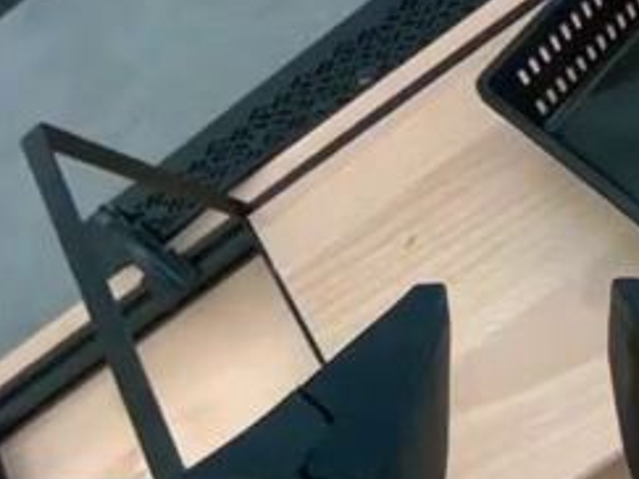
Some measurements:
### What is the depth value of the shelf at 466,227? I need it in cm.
It's 39.8cm away.

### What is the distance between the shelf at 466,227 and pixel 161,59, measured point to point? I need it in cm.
Estimated: 142.6cm.

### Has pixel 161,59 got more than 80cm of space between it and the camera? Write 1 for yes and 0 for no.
1

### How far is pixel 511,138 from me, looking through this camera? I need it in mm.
Somewhere near 402mm.

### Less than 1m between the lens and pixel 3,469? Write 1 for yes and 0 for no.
1

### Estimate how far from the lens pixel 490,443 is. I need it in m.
0.366m from the camera.

